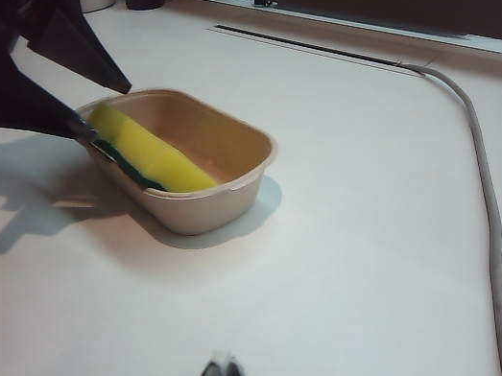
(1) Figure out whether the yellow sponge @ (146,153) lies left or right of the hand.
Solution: left
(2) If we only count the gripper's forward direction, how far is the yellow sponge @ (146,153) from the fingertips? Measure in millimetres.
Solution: 235 millimeters
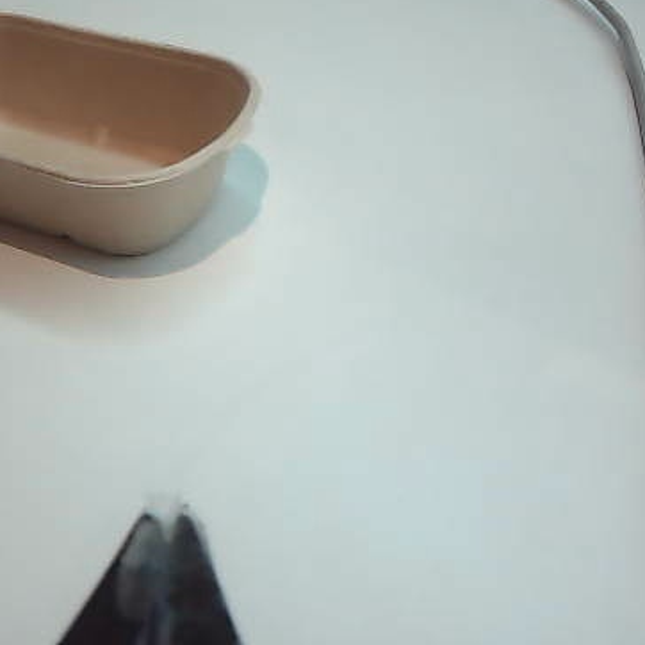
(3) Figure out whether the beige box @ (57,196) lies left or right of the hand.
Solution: left
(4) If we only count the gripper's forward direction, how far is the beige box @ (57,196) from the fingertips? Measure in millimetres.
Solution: 200 millimeters
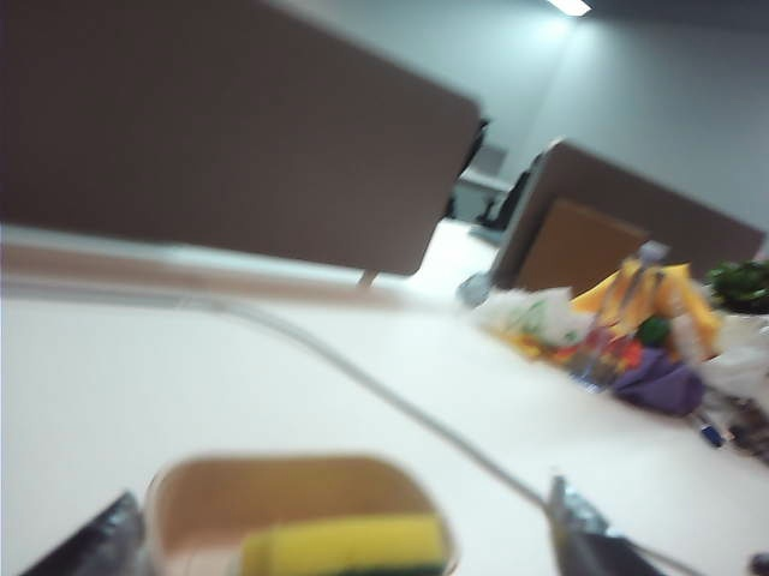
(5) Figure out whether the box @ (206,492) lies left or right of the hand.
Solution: left
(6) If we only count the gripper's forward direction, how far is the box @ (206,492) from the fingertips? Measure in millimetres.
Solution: 162 millimeters
